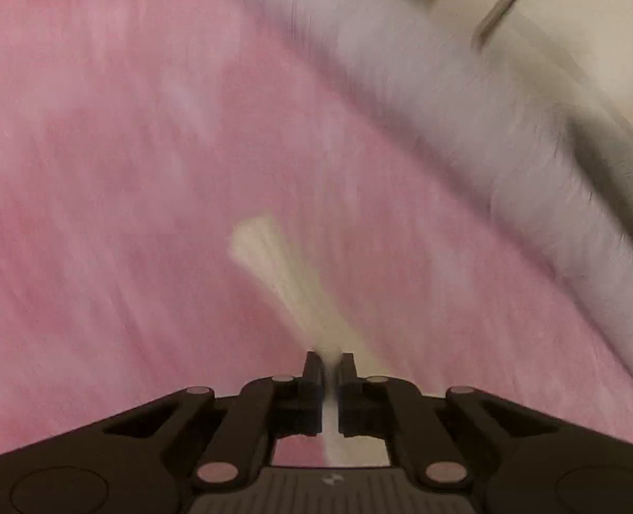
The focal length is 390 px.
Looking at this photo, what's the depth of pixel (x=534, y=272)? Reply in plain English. Pixel (x=534, y=272) has a depth from the camera of 41.7 cm.
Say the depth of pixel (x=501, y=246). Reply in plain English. Looking through the camera, pixel (x=501, y=246) is about 41.1 cm away.
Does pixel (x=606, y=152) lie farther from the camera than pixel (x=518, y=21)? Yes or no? no
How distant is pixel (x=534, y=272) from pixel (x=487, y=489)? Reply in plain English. The Euclidean distance from pixel (x=487, y=489) to pixel (x=534, y=272) measures 43.4 cm.
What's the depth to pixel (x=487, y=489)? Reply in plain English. The z-distance from the camera to pixel (x=487, y=489) is 5.2 cm.
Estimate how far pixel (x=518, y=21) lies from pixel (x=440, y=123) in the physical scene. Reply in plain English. The distance separating pixel (x=440, y=123) and pixel (x=518, y=21) is roughly 150.4 cm.
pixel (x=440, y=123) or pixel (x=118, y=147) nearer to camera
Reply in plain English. In this photo, of pixel (x=440, y=123) and pixel (x=118, y=147), the one closer to the camera is pixel (x=118, y=147).
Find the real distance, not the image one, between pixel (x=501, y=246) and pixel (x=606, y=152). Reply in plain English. The Euclidean distance from pixel (x=501, y=246) to pixel (x=606, y=152) measures 36.2 cm.
